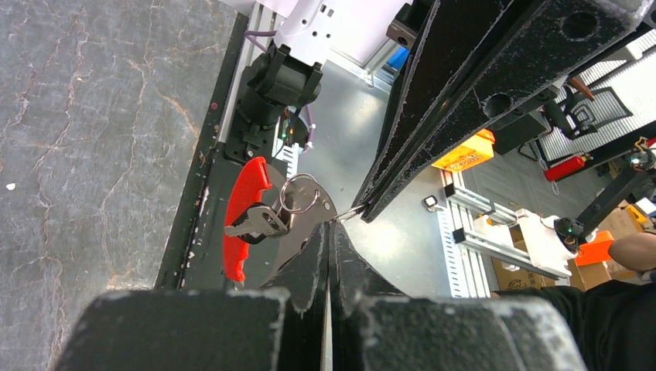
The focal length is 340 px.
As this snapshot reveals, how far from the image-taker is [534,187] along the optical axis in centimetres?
325.1

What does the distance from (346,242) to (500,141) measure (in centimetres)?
330.5

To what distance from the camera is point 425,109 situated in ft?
0.41

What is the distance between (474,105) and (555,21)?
0.03 metres

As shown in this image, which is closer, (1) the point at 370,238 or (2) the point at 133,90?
(2) the point at 133,90

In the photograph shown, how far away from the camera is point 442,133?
12.7cm

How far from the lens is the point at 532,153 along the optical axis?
3.68 meters

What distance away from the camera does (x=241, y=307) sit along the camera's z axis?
0.105 feet

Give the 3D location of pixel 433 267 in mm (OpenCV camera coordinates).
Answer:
(188, 152, 626)

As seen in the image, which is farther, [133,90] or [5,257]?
[133,90]

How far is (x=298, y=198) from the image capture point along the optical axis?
175 millimetres

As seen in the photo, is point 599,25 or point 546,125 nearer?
point 599,25

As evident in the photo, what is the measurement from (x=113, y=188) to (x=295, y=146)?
0.28m

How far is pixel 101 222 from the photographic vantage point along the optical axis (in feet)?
1.16

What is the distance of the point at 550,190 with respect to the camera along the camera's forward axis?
11.327 feet

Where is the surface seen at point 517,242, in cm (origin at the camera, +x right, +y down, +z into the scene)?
(46.8, 14.3, 84.6)

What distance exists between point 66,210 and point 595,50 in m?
0.43

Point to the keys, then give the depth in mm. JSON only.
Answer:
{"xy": [259, 220], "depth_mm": 194}
